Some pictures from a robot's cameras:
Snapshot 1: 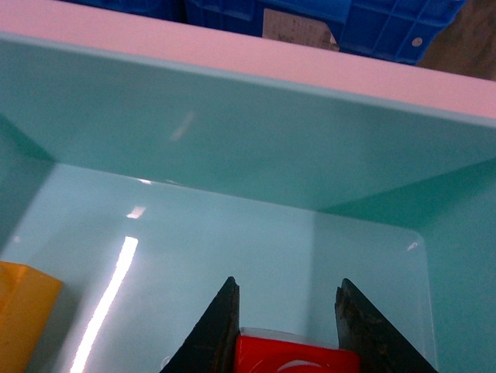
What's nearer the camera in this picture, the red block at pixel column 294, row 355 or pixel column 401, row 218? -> red block at pixel column 294, row 355
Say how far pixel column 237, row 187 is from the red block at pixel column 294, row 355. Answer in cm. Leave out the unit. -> 12.9
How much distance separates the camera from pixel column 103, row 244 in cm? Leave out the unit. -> 18.9
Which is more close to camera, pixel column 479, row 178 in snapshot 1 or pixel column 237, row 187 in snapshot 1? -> pixel column 479, row 178 in snapshot 1
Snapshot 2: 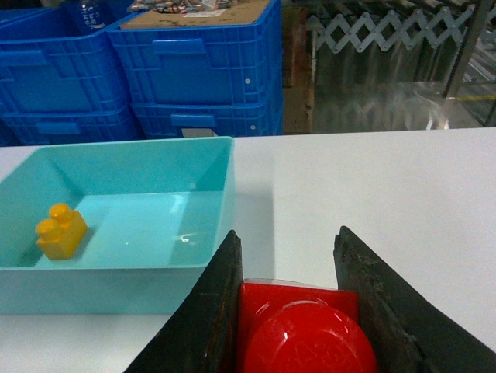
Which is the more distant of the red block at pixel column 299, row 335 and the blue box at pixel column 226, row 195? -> blue box
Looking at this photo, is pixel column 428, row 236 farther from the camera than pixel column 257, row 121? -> No.
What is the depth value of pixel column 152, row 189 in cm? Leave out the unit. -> 52.9
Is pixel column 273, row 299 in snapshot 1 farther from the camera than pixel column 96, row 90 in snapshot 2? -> No.
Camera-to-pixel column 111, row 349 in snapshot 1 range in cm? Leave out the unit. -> 16.8
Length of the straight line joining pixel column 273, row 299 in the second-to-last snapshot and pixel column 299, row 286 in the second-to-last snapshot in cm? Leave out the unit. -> 1.7
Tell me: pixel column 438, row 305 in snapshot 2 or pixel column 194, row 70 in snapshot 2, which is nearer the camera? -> pixel column 438, row 305 in snapshot 2
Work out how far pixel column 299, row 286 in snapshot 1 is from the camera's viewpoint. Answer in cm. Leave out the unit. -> 18.4
